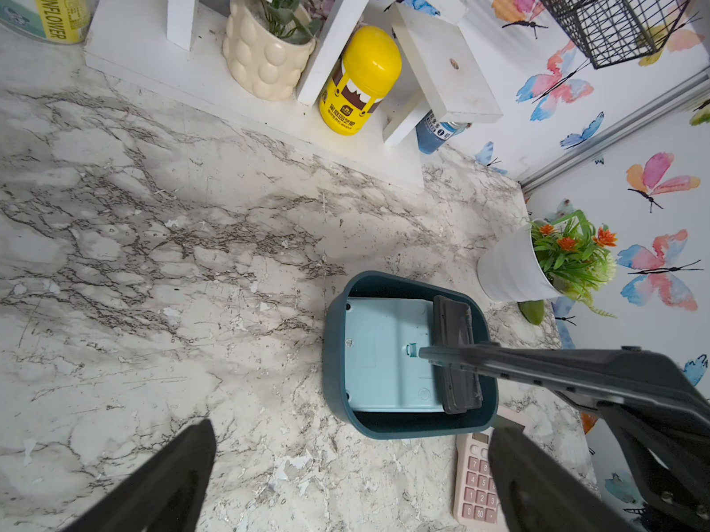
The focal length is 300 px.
In this photo, of pixel [167, 480] and pixel [397, 360], the more distant one is pixel [397, 360].
In this photo, of pixel [160, 316] and pixel [86, 411], the more distant one is pixel [160, 316].
In this photo, of pixel [532, 190] and pixel [183, 332], the more distant one is pixel [532, 190].
Pixel [118, 214] is at a depth of 28.0 centimetres.
In the real scene, pixel [118, 214] and pixel [167, 480] are separated by 28.8 centimetres, point to point.
From pixel [86, 411] to pixel [160, 316] it is 8.2 centimetres.
The straight-line distance between pixel [397, 360] and pixel [183, 332] is 21.7 centimetres.
